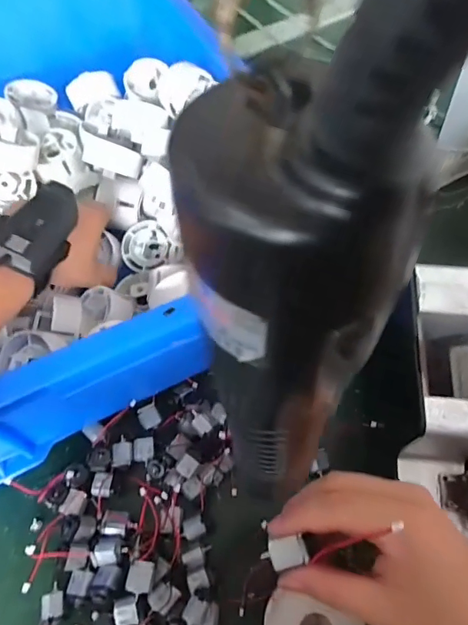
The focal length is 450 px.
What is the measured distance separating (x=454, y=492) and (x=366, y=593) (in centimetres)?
13.1

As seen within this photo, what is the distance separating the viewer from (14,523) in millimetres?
376

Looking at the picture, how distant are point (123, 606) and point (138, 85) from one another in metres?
0.516

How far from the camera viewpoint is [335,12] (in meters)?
0.750

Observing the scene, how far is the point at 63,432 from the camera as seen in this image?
38.8 centimetres

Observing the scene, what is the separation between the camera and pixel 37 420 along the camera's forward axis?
0.380 metres

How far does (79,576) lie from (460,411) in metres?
0.305

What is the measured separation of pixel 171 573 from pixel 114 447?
11.1 cm

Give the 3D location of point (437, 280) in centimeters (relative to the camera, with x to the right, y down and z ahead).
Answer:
(14.3, -2.1, 30.7)

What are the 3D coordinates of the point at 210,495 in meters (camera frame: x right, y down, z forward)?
(-0.019, 0.163, 0.392)

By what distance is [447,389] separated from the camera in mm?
303

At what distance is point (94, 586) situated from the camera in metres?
0.335

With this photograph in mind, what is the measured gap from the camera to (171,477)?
37.4 cm

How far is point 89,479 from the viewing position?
0.377 m

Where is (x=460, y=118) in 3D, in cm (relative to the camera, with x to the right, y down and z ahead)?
(25.9, -21.8, 50.7)

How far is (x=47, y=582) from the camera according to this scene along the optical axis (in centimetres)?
35.4

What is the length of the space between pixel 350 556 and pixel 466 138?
1.617 feet
